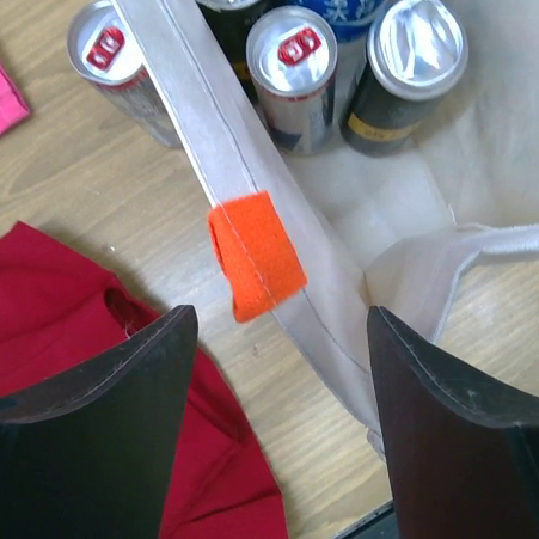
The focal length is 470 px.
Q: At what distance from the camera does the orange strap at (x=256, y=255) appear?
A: Approximately 152 mm.
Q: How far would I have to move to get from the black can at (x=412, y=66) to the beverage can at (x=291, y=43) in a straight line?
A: Approximately 70 mm.
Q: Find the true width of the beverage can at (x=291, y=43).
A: Approximately 46 mm.
